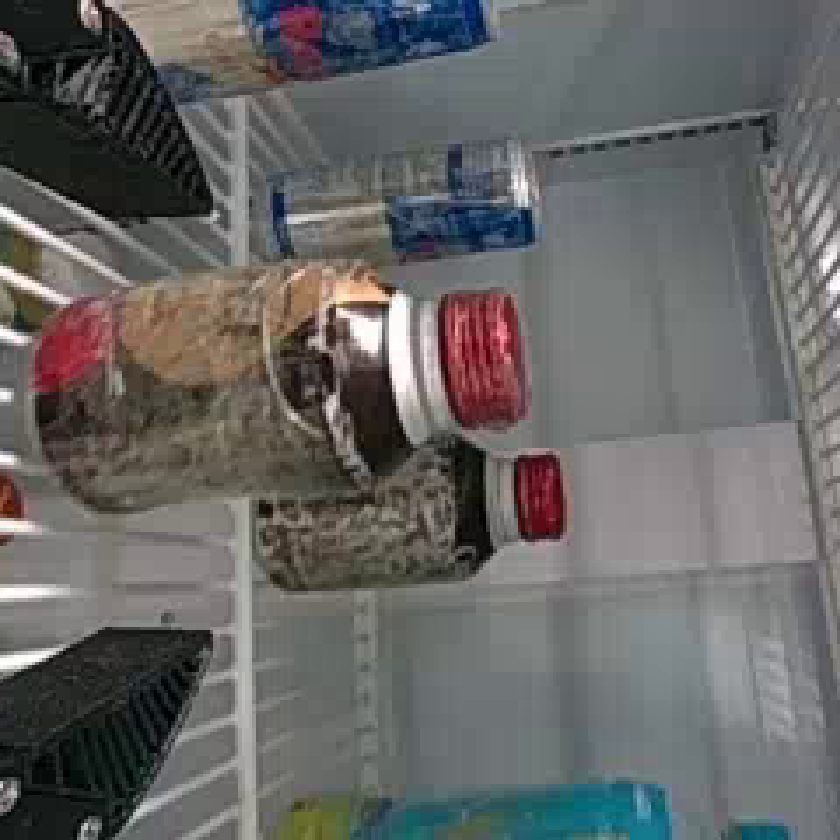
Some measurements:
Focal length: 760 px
(1) Camera-to-red-capped bottle at column 407, row 533 range?
Solution: 306 millimeters
(2) Teleop here, how wide is the red cap at column 484, row 355 so I can set the jaws?
Solution: 21 millimeters
(3) Determine the length of the red cap at column 484, row 355.
Solution: 35 millimeters
